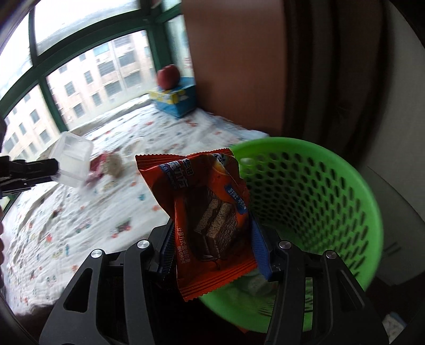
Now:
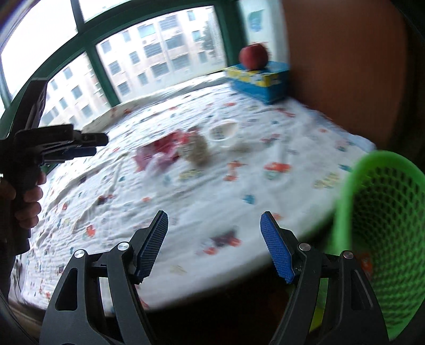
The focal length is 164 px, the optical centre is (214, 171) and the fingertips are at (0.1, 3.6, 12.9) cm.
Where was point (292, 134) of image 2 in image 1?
[188, 142]
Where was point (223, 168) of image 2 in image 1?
[131, 177]
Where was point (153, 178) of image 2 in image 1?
[87, 191]
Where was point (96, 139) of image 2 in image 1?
[43, 169]
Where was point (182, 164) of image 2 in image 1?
[106, 178]
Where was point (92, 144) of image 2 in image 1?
[39, 174]
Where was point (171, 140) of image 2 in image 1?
[99, 160]
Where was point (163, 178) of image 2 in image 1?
[93, 191]
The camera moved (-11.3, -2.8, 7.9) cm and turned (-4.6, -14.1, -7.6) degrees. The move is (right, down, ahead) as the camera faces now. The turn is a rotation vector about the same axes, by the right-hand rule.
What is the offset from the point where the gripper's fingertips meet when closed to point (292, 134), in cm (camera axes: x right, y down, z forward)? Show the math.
Match in image 1: (188, 142)
Lens distortion: too large to triangulate
Depth ≈ 29.5 cm
Right of the camera ≈ 15.7 cm
Down from the camera ≈ -7.3 cm
Offset = (right, down, depth) − fingertips = (15.7, -7.3, 29.5) − (0.1, 3.6, 12.9) = (15.6, -10.9, 16.6) cm
If I closed now, would that point be between the fingertips? no
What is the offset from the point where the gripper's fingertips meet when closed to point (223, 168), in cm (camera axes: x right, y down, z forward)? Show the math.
Match in image 1: (131, 177)
Lens distortion: too large to triangulate
Depth ≈ 28.1 cm
Right of the camera = (x − centre x) × depth ÷ focal length = (223 − 214) × 28.1 ÷ 164 = 1.5 cm
Down from the camera = (y − centre y) × depth ÷ focal length = (168 − 171) × 28.1 ÷ 164 = -0.5 cm
Offset = (right, down, depth) − fingertips = (1.5, -0.5, 28.1) − (0.1, 3.6, 12.9) = (1.4, -4.1, 15.2) cm
If I closed now, would that point be between the fingertips? no
